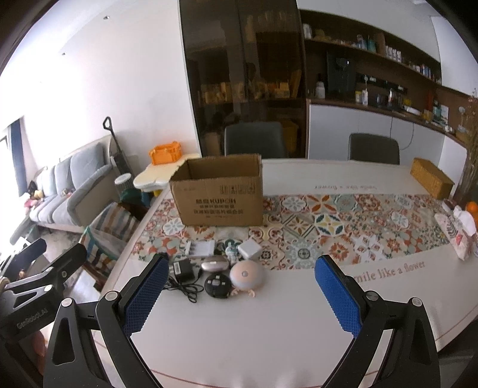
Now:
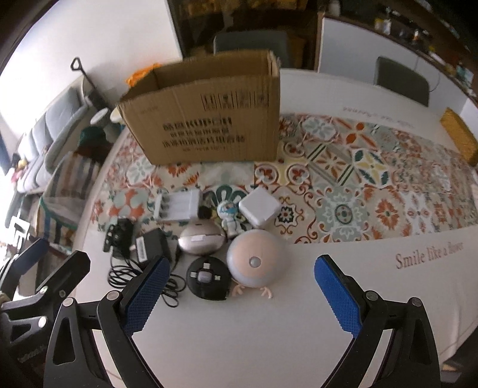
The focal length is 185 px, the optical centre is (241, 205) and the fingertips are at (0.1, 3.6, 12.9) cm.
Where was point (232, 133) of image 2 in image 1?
[235, 208]
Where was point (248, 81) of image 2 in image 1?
[244, 180]
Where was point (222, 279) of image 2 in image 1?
[226, 284]
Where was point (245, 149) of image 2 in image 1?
[243, 218]
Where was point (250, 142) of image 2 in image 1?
[245, 214]
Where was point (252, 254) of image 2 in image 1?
[243, 269]
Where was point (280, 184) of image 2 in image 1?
[264, 239]
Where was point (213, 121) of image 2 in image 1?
[225, 200]
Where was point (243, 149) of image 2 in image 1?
[241, 218]
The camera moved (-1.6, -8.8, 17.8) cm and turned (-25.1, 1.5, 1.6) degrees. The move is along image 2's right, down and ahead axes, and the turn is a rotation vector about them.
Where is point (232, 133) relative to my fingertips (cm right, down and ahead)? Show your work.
Same point in image 1: (235, 208)
Lens distortion: too large to triangulate
Depth ≈ 25.0 cm
Right of the camera ≈ -1.4 cm
Down from the camera ≈ -10.3 cm
Offset = (right, down, depth) − fingertips = (-1.4, -10.3, 25.0) − (0.1, 3.6, 12.9) = (-1.5, -13.9, 12.1) cm
Between the fingers? no
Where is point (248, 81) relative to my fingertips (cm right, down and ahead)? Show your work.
Same point in image 1: (244, 180)
Lens distortion: too large to triangulate
Depth ≈ 17.4 cm
Right of the camera ≈ 0.7 cm
Down from the camera ≈ -13.9 cm
Offset = (right, down, depth) − fingertips = (0.7, -13.9, 17.4) − (0.1, 3.6, 12.9) = (0.6, -17.5, 4.5) cm
Between the fingers? no
